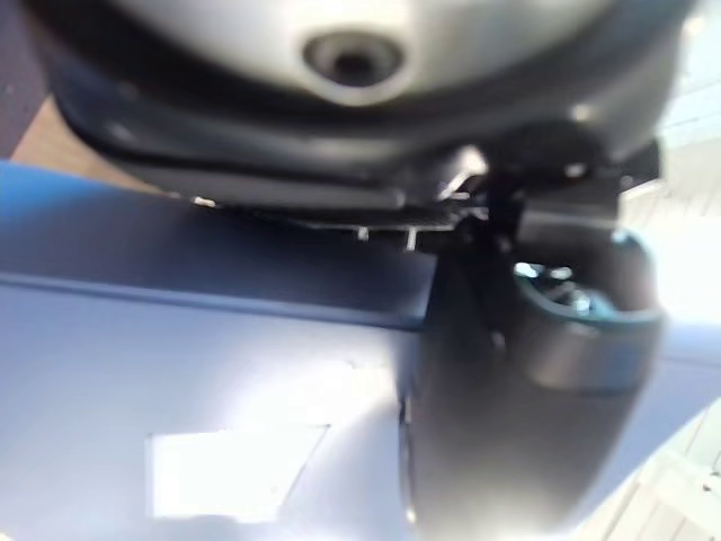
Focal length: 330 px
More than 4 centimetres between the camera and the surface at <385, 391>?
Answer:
yep
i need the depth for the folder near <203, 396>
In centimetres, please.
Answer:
8.6 centimetres
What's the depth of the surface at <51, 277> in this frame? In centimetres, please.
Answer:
6.4 centimetres
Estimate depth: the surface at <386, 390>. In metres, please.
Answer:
0.092 metres
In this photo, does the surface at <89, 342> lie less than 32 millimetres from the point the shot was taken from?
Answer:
nope
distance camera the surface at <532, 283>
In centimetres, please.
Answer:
5.2 centimetres
